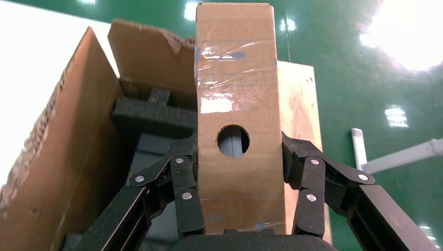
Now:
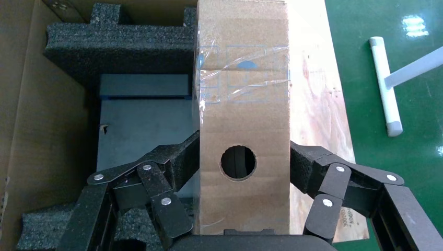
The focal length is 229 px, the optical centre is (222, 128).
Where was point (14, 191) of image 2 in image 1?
[68, 215]
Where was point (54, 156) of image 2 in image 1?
[92, 191]
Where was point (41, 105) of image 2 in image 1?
[98, 152]
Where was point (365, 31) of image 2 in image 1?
[347, 122]
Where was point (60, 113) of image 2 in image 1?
[105, 158]
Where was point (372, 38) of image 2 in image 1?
[353, 129]
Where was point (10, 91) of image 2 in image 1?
[88, 142]
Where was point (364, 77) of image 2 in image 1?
[345, 161]
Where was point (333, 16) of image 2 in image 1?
[322, 105]
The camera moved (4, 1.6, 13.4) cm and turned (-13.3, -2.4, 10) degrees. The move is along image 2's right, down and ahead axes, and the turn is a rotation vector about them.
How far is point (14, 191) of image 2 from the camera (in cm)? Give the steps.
Match in image 1: (68, 215)
Lens distortion: small
Without the rotation = (68, 215) rotated by (13.3, 2.4, -10) degrees = (103, 179)
Parallax in x = 103 - 14 = 89 px
Pixels from centre = 103 - 222 = -119 px
Depth = (focal length * move right - pixels from centre * move ahead) / parallax = (229 * 4 - (-119) * 13.4) / 89 = (916 - (-1594.6)) / 89 = 2510.6 / 89 = 28.2 cm
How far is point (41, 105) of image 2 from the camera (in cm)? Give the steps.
Match in image 1: (98, 152)
Lens distortion: small
Without the rotation = (98, 152) rotated by (13.3, 2.4, -10) degrees = (112, 119)
Parallax in x = 112 - 41 = 71 px
Pixels from centre = 112 - 222 = -110 px
Depth = (focal length * move right - pixels from centre * move ahead) / parallax = (229 * 4 - (-110) * 13.4) / 71 = (916 - (-1474)) / 71 = 2390 / 71 = 33.7 cm
